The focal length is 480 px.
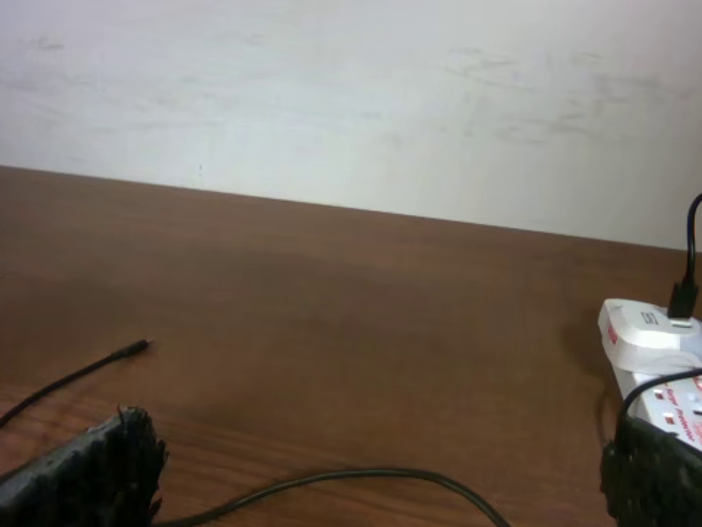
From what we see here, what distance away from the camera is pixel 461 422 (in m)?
0.324

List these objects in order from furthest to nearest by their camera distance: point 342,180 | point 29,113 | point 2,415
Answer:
point 29,113 → point 342,180 → point 2,415

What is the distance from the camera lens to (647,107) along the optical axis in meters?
0.508

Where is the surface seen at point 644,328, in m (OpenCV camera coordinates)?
(0.212, 0.047, 0.325)

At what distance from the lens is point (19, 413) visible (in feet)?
1.069

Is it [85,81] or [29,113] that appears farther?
[29,113]

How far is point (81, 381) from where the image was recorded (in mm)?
354

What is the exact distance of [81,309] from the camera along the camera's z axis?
43.0 centimetres

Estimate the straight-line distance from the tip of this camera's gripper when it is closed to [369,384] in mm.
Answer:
266

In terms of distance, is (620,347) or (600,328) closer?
(620,347)

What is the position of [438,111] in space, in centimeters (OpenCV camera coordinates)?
(10.6, -18.3, 56.5)

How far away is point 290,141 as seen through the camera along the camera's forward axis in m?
0.626

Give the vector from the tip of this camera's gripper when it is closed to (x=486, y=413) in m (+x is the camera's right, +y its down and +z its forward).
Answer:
(0.089, 0.072, 0.236)

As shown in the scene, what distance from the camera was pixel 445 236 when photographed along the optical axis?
0.582m

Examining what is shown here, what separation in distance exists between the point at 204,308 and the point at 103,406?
12.4cm

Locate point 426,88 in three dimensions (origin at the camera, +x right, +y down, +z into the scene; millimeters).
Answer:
(90, -207, 556)

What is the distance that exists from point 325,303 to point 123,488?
36.3 centimetres

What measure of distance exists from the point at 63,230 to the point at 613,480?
61.3cm

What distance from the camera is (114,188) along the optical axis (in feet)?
2.241

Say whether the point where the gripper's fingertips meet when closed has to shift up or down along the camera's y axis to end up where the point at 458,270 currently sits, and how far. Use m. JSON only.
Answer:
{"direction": "up", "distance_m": 0.027}

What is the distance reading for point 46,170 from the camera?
28.91 inches

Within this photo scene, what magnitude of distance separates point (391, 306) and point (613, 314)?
190 mm

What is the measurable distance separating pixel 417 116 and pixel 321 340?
0.317 meters

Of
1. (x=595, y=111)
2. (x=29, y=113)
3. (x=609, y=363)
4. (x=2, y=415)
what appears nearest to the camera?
(x=2, y=415)

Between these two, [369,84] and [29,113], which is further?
[29,113]

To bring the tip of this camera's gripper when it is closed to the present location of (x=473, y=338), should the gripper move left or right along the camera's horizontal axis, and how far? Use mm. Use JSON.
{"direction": "right", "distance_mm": 99}

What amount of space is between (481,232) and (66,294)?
0.456m
